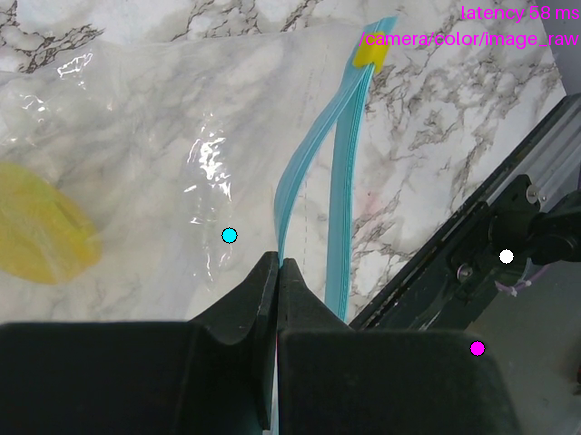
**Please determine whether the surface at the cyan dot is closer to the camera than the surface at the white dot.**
yes

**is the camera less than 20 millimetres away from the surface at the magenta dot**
no

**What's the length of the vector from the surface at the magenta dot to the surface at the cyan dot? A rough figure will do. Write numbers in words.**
three hundred twenty-two millimetres

